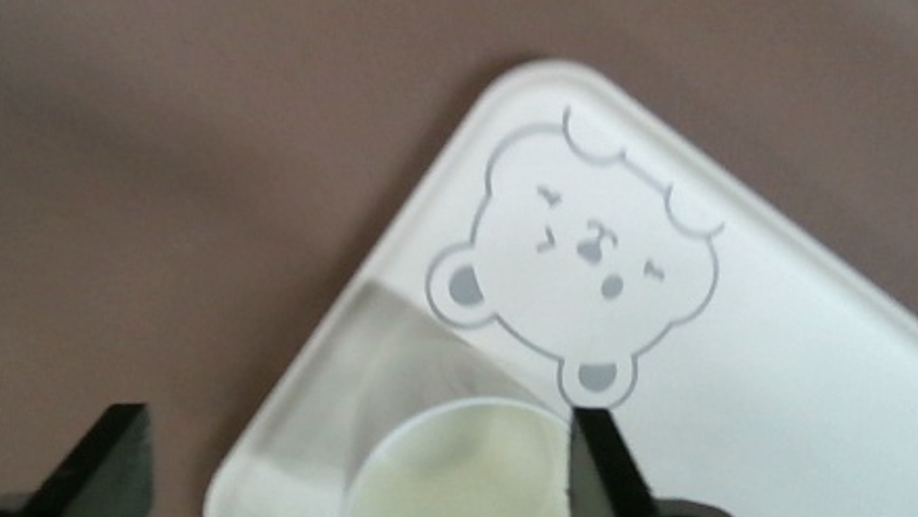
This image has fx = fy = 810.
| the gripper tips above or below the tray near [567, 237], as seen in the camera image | below |
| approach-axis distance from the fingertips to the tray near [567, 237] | 13.5 centimeters |
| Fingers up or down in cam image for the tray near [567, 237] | up |
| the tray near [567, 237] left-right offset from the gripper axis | 6.8 centimeters right |
